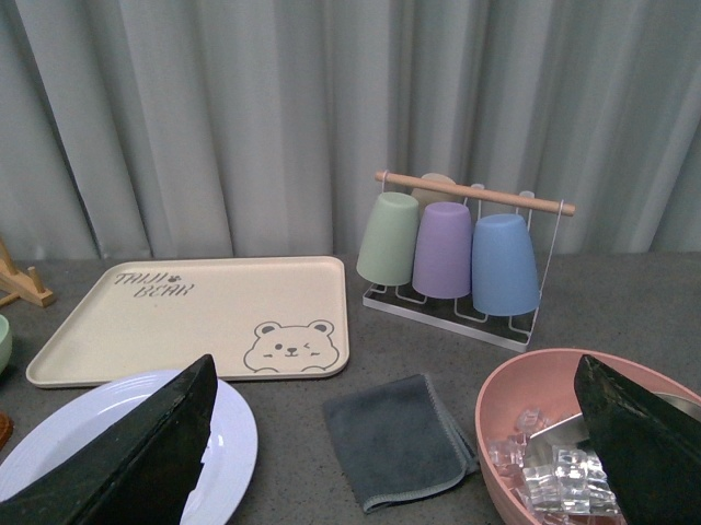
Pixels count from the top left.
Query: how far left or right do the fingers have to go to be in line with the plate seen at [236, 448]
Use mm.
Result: left 113mm
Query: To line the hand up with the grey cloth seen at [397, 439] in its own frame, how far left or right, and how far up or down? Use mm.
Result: right 36mm and down 288mm
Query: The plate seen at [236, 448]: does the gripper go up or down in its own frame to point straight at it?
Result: down
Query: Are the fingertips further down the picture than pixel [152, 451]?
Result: no
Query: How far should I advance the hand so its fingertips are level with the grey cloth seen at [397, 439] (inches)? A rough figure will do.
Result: 8in
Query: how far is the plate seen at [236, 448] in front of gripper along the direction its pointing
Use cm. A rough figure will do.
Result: 18cm
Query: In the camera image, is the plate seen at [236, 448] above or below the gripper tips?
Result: below
